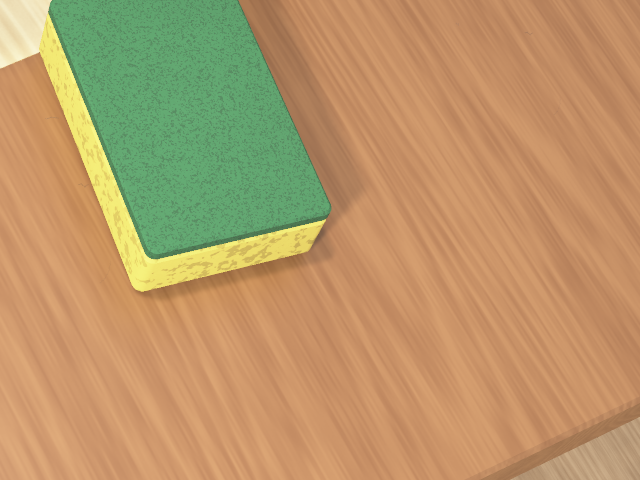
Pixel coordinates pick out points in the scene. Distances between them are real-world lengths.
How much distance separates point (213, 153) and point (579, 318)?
0.519 feet

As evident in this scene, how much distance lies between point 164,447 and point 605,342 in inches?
7.12

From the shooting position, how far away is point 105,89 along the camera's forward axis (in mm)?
649

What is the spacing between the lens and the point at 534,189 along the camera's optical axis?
2.360 feet

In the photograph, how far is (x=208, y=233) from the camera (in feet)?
2.068

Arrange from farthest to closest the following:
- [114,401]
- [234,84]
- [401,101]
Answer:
[401,101], [234,84], [114,401]

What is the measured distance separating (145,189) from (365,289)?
0.096 m

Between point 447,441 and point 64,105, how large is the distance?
18.8 centimetres

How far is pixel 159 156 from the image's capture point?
25.22 inches

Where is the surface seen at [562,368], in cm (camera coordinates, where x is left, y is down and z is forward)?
(-9.2, 4.8, 68.1)

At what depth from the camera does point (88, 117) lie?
65.0cm

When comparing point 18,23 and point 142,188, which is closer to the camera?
point 142,188

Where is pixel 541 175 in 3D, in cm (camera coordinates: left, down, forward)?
(-8.9, -2.6, 72.4)

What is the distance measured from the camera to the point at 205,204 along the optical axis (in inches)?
25.04

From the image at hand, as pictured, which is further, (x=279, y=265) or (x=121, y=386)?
(x=279, y=265)

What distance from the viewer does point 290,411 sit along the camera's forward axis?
0.640 m

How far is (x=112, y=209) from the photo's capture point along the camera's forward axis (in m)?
0.647
